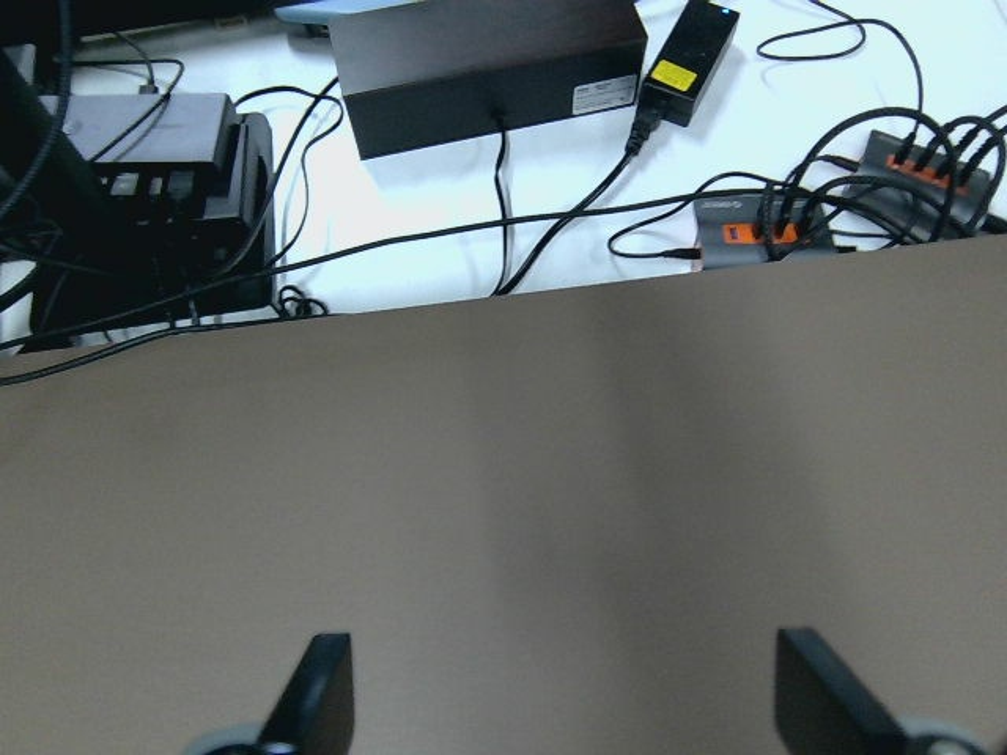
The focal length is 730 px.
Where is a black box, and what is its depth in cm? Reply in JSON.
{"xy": [435, 71], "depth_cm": 48.2}
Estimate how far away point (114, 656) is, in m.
0.333
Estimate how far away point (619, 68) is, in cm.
52.2
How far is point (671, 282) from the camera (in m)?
0.427
